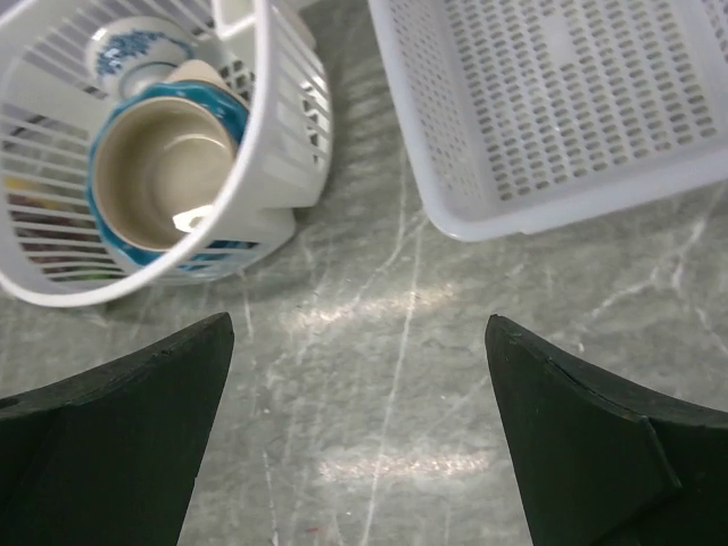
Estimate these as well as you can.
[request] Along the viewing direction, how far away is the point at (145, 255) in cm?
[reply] 43 cm.
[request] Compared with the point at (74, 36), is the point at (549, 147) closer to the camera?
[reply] Yes.
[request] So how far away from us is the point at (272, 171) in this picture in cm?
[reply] 37 cm.
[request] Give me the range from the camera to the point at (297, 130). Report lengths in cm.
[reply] 40 cm.
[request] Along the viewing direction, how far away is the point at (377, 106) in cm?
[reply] 47 cm.
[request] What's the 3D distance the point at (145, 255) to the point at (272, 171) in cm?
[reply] 17 cm.
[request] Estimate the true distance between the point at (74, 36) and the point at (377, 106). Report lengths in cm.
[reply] 36 cm.
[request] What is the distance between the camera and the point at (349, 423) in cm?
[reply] 45 cm.
